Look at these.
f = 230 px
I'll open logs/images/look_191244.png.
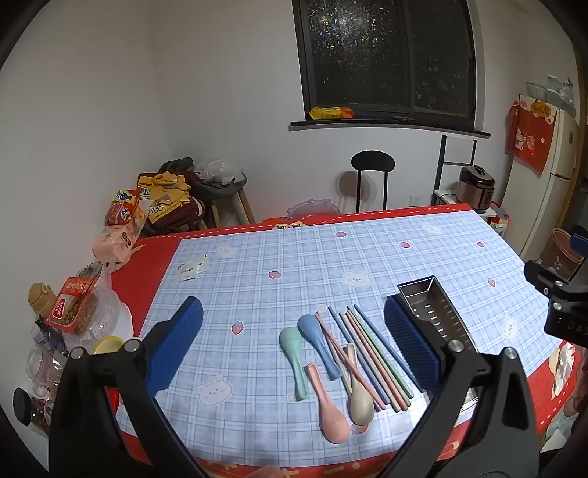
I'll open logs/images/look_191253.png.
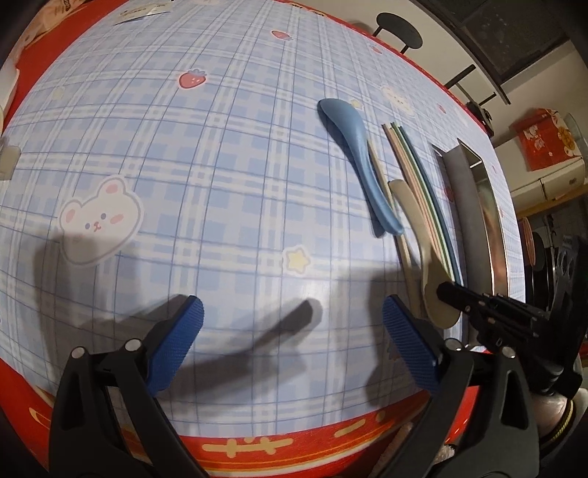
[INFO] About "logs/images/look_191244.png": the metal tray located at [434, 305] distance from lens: 0.396 m
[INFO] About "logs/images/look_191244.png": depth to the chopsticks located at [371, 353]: 0.339 m
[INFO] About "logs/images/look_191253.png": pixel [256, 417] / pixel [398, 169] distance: 0.251 m
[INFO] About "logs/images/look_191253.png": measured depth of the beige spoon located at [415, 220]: 0.189 m
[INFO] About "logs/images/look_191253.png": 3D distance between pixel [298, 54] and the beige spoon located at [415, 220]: 0.233 m
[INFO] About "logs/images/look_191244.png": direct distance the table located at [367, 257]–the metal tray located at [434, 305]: 0.206 m
